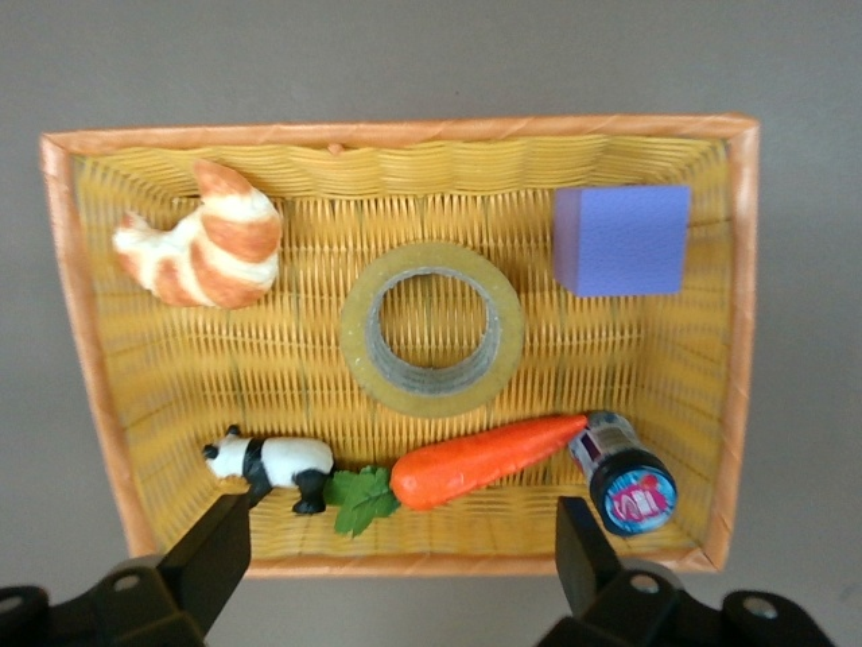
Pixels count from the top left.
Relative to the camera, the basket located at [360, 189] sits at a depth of 13.4 inches.
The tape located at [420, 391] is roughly 4.4 inches across.
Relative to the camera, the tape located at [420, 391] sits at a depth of 13.2 inches.
